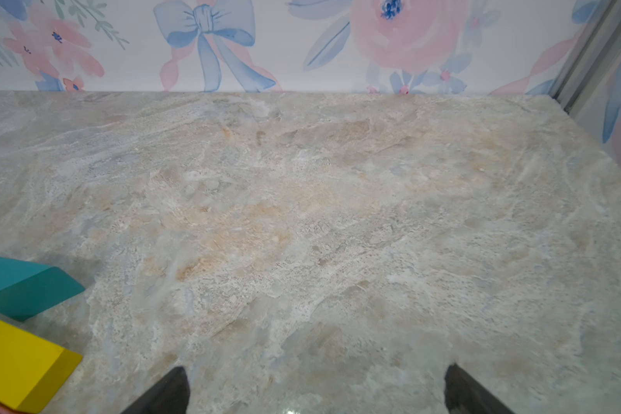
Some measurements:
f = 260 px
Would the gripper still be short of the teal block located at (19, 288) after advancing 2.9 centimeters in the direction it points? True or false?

True.

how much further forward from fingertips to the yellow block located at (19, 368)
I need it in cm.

3.4 centimeters.

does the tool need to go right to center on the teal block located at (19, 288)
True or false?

False.

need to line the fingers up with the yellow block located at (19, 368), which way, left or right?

Left.

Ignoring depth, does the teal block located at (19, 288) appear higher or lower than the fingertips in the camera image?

Higher.

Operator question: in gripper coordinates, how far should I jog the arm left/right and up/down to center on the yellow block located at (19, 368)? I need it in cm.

Left by 16.8 centimeters / down by 4.1 centimeters.

